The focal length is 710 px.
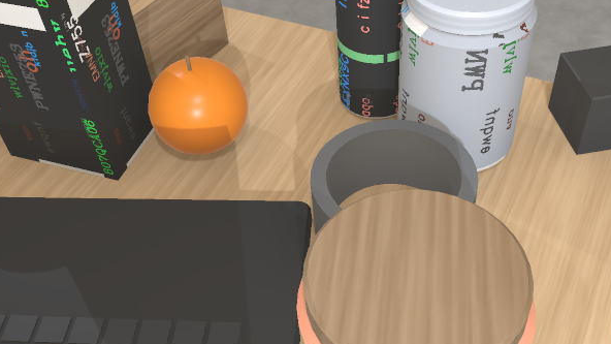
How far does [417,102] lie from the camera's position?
43.0 cm

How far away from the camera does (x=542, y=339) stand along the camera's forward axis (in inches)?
14.76

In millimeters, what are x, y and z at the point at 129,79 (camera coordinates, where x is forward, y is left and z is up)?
(468, 116, 61)

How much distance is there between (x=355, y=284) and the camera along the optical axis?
25.0 centimetres

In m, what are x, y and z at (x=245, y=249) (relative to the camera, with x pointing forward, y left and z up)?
(0.416, 0.035, -0.046)

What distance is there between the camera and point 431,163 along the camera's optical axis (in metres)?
0.432

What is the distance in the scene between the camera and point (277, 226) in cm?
42.6

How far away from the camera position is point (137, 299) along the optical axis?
397mm

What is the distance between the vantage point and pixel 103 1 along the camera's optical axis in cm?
42.5

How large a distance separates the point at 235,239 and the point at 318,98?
0.149 meters

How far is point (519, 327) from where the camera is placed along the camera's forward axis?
0.234 meters

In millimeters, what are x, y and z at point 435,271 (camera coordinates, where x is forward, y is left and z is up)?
(251, -46, -35)

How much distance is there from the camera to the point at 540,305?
389 mm
